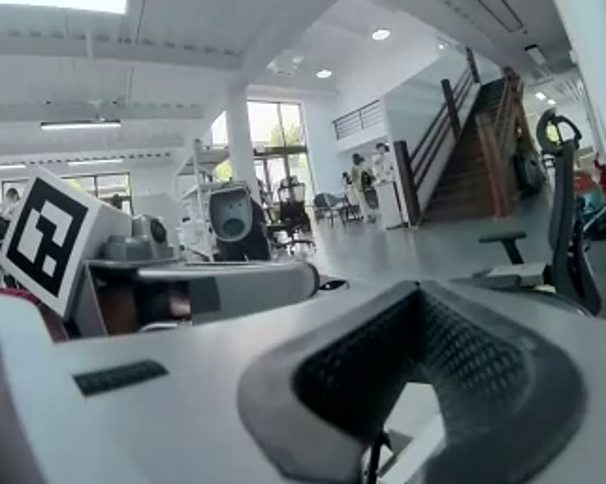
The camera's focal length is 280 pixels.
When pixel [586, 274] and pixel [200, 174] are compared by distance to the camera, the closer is pixel [586, 274].
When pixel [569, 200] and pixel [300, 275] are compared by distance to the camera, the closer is pixel [300, 275].
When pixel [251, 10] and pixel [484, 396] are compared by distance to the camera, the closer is pixel [484, 396].
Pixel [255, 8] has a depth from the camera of 2163 millimetres.
